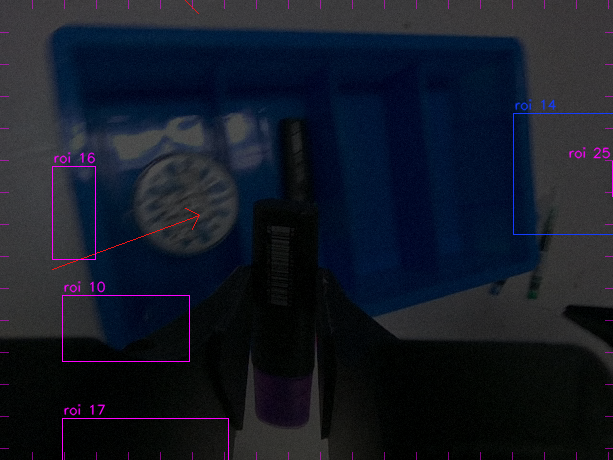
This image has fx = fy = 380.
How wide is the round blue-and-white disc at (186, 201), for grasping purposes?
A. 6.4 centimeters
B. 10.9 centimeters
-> A.
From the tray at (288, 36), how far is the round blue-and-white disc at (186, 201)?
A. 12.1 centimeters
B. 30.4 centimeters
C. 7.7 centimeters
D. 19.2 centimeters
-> A.
